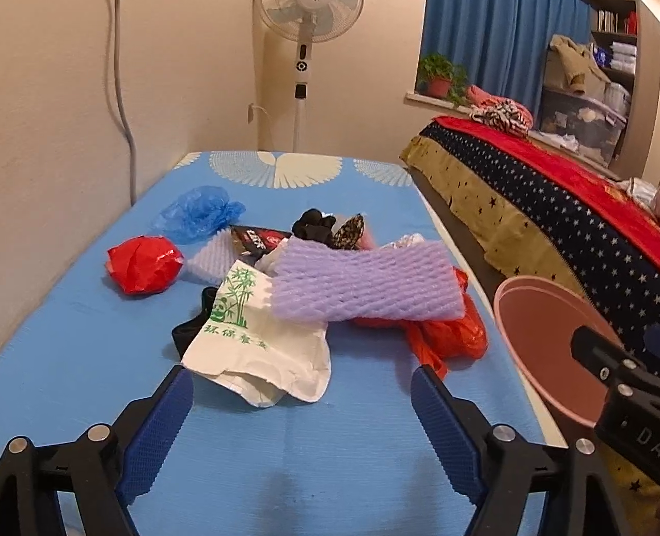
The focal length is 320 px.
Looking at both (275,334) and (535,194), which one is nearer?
(275,334)

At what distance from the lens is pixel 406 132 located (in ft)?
5.222

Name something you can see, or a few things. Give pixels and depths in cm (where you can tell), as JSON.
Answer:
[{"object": "pink bin", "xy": [541, 318], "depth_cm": 41.1}, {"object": "purple foam net", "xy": [365, 282]}, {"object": "crumpled red wrapper", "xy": [143, 264], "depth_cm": 26.8}, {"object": "blue cloth", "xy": [278, 489], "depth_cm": 14.8}, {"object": "orange-red plastic bag", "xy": [448, 339], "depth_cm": 24.0}]

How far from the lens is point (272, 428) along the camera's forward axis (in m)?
0.182

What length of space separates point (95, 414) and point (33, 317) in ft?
0.462

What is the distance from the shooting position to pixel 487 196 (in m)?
0.701

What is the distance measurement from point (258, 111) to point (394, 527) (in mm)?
1623

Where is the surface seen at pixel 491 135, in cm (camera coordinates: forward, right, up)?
(79.2, 47.9, 39.1)

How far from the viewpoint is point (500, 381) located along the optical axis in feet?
0.728

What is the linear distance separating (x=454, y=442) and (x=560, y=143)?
2332mm

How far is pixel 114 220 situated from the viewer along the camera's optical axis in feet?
1.210

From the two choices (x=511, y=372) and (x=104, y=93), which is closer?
(x=511, y=372)

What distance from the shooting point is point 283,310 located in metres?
0.217

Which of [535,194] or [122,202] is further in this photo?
[535,194]

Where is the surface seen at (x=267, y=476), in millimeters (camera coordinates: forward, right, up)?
(154, -34, -121)

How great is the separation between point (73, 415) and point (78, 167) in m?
0.276

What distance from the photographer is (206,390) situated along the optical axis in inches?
7.76

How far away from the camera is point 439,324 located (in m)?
0.249
